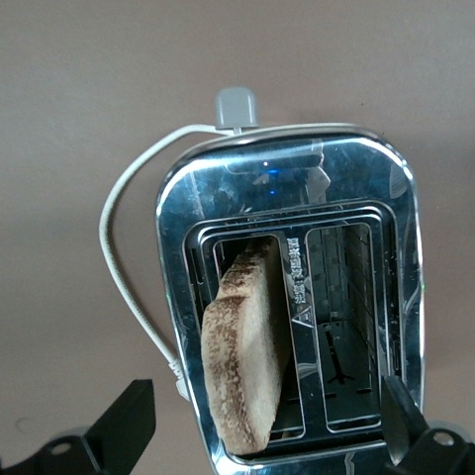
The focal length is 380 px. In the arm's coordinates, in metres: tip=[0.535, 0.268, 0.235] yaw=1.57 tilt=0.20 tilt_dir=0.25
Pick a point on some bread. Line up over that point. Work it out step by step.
Bread: at (245, 338)
Spot straight below the gripper: (270, 317)
Error right in the image ≈ -0.013 m
Error up in the image ≈ 0.005 m, ignoring height (the point only appears below the landing spot because of the viewpoint)
Image right, in the arm's axes = (cos(yaw), sin(yaw)) = (cos(1.57), sin(1.57)) = (0.001, 1.000)
Image up, in the arm's axes = (-sin(yaw), cos(yaw)) = (-1.000, 0.001)
Move = error right · image right + error up · image up = -0.013 · (0.001, 1.000) + 0.005 · (-1.000, 0.001) = (-0.005, -0.013) m
Goal = tip + move = (0.535, 0.268) + (-0.005, -0.013) = (0.530, 0.255) m
Length of the move = √((-0.005)² + (-0.013)²) = 0.014 m
Lined up to begin with (within 0.02 m)? 0.014 < 0.02, so yes
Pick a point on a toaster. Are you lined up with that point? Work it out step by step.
Toaster: at (327, 188)
Spot straight below the gripper: (270, 317)
Error right in the image ≈ 0.032 m
Error up in the image ≈ 0.076 m
Image right, in the arm's axes = (cos(yaw), sin(yaw)) = (cos(1.57), sin(1.57)) = (0.001, 1.000)
Image up, in the arm's axes = (-sin(yaw), cos(yaw)) = (-1.000, 0.001)
Move = error right · image right + error up · image up = 0.032 · (0.001, 1.000) + 0.076 · (-1.000, 0.001) = (-0.076, 0.032) m
Goal = tip + move = (0.535, 0.268) + (-0.076, 0.032) = (0.459, 0.300) m
Length of the move = √((-0.076)² + 0.032²) = 0.082 m
Lined up (within 0.02 m)? 0.082 ≥ 0.02, so no
